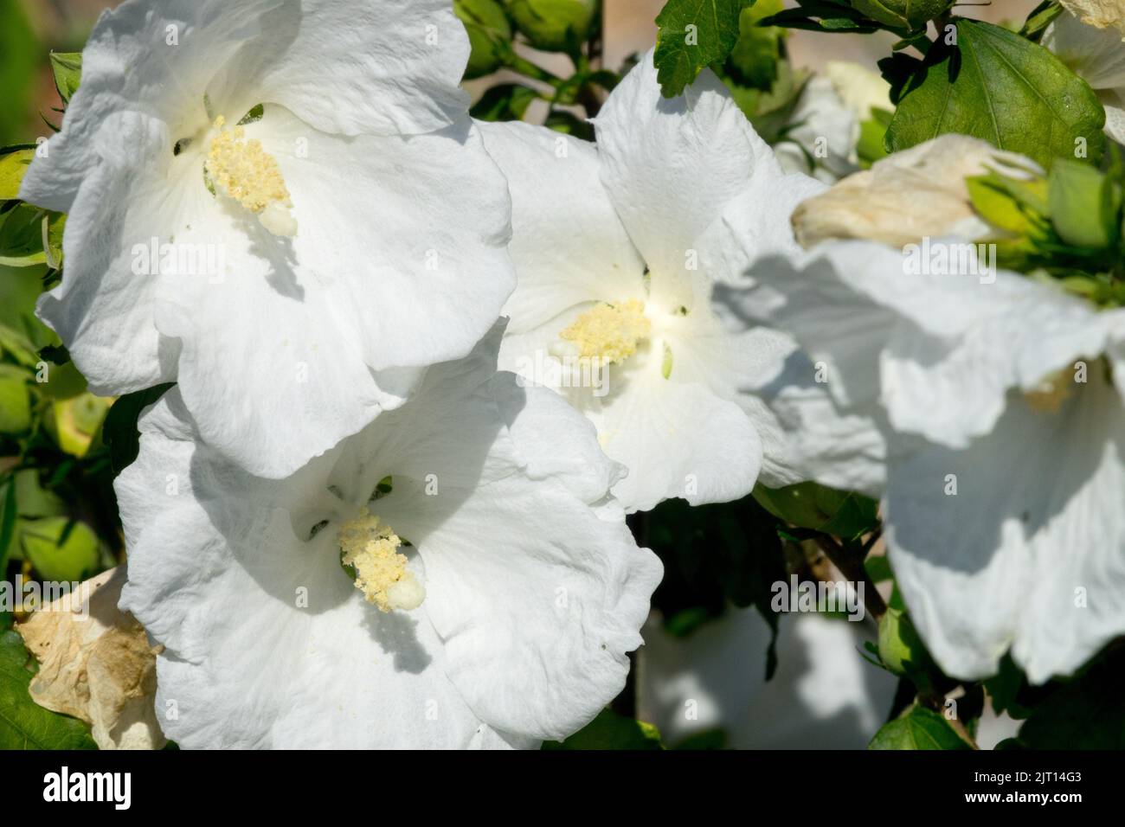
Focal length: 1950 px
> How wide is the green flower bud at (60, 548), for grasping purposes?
About 0.6 inches.
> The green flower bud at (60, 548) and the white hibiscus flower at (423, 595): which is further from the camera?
The green flower bud.
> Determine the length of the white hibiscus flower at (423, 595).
About 3.6 inches.
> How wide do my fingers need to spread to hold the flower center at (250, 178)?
About 0.4 inches.
